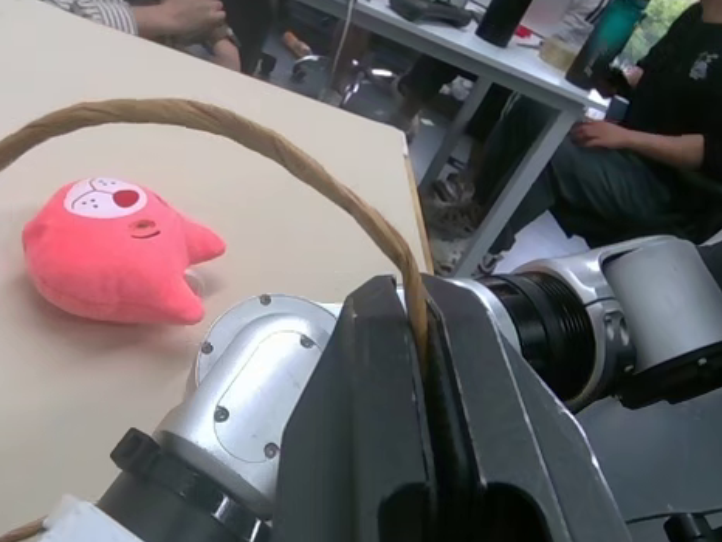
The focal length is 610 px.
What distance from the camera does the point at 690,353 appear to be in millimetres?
281

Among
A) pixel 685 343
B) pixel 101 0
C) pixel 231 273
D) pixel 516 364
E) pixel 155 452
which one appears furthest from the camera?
pixel 101 0

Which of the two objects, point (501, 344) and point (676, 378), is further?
point (676, 378)

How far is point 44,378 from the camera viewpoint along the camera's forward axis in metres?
0.299

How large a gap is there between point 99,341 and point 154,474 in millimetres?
186

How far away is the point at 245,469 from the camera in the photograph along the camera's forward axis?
17.0 cm

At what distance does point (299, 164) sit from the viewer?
0.074 metres

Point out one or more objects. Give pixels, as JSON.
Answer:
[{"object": "cord handle", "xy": [151, 112]}]

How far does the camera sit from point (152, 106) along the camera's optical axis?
2.93 inches

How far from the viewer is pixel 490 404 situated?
66mm

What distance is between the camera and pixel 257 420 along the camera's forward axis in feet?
0.596

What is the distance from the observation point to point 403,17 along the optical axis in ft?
3.326

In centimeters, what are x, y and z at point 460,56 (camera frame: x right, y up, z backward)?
(16.5, 36.3, -102.8)

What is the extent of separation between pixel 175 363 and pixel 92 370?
4.4 centimetres

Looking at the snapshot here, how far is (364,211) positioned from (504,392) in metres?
0.029

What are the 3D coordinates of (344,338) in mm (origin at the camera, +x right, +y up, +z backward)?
(-2, -8, -74)

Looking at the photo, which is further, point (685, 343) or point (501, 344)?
point (685, 343)

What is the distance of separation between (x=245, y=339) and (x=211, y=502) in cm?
5.4
